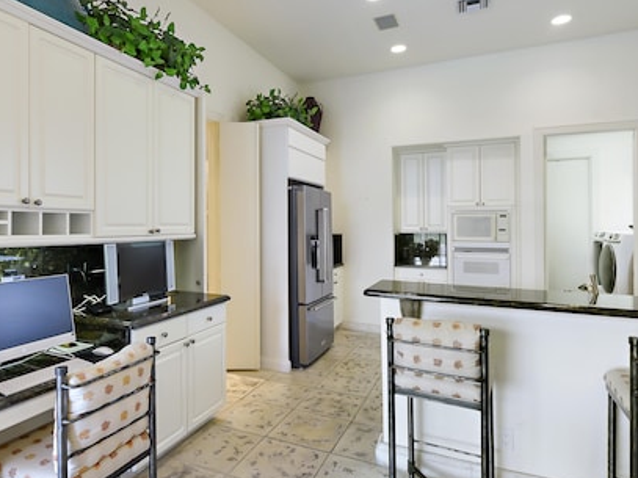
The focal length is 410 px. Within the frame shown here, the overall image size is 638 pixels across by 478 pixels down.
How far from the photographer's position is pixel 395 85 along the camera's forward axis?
5.28 meters

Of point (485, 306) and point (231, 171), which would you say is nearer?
point (485, 306)

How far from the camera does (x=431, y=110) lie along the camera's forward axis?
5148 mm

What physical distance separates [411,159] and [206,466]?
4.42 meters

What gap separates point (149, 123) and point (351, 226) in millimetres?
3429

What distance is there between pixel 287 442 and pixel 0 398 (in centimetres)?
175

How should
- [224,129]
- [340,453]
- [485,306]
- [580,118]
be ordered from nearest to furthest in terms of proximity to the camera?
[485,306]
[340,453]
[224,129]
[580,118]

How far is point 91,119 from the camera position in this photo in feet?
6.91

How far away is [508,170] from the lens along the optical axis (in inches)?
194

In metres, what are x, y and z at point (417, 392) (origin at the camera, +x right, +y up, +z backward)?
(0.45, -0.71, -1.95)

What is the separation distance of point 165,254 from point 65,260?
636 millimetres

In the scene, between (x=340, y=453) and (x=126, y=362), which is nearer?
(x=126, y=362)

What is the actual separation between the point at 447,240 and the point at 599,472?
328 centimetres

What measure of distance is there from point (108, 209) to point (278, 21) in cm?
268

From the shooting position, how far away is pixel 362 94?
17.8 ft

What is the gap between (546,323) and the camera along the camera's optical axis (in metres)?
2.18

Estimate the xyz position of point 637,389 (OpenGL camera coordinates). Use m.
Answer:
(1.19, -0.57, -1.66)

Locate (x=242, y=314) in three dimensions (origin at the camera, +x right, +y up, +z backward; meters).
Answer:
(-0.77, -0.74, -3.95)

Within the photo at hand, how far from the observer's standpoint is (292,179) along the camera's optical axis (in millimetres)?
4073

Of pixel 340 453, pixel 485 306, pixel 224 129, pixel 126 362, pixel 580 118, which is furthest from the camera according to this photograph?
pixel 580 118

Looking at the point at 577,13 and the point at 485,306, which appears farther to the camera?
the point at 577,13

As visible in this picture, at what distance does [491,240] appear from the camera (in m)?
4.93

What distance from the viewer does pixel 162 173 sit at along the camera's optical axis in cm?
266
